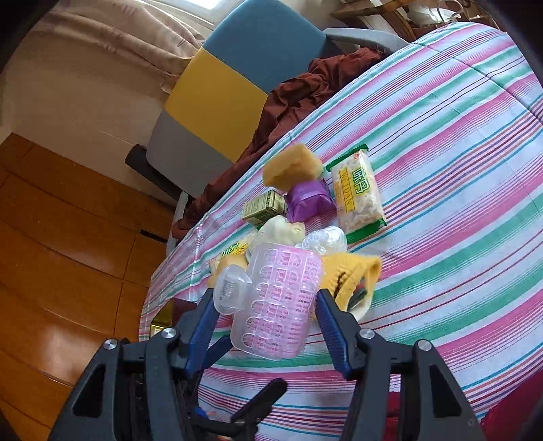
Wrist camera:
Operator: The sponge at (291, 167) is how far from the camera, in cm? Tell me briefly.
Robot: About 24.5cm from the camera.
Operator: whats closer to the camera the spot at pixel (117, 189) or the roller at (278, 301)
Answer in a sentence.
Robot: I'd say the roller at (278, 301).
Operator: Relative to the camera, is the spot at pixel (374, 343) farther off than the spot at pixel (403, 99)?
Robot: no
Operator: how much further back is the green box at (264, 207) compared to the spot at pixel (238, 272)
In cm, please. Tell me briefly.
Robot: Around 18.3cm, I think.
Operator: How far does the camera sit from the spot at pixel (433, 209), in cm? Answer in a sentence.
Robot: The spot at pixel (433, 209) sits about 13.7cm away.
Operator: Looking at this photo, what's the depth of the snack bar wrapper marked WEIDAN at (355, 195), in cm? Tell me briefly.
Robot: Approximately 19.0cm.
